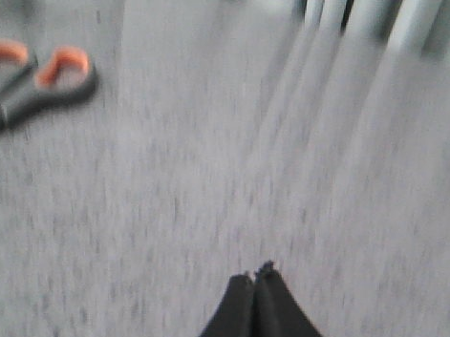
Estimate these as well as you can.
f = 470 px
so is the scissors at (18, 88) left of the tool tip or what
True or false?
true
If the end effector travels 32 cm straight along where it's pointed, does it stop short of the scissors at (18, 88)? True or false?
false
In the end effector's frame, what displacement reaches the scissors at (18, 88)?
14.0 cm to the left, 2.4 cm up, 18.6 cm forward
